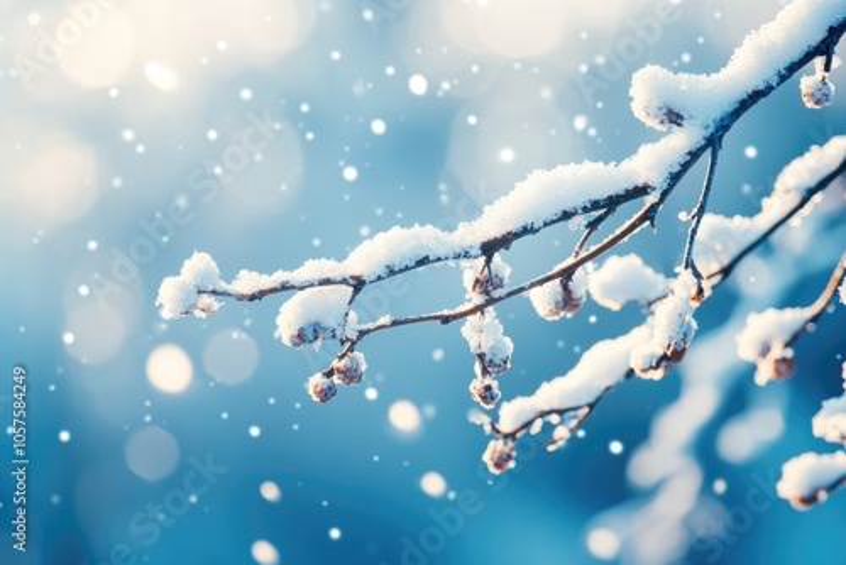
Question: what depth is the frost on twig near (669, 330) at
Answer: 18.1 centimeters.

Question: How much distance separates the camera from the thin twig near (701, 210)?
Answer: 17.4 centimeters.

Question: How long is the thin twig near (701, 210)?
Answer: 3.2 centimeters.

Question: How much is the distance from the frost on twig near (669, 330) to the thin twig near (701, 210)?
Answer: 3.1 centimeters.

